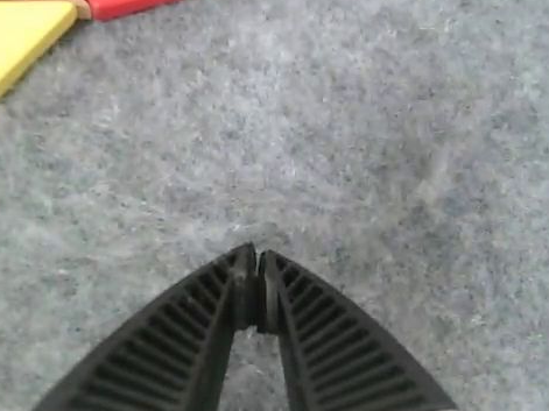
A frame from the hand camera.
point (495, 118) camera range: 0.172 m
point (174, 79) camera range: 0.146 m
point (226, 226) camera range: 0.146 m
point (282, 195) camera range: 0.151 m
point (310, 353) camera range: 0.096 m
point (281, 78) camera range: 0.154 m
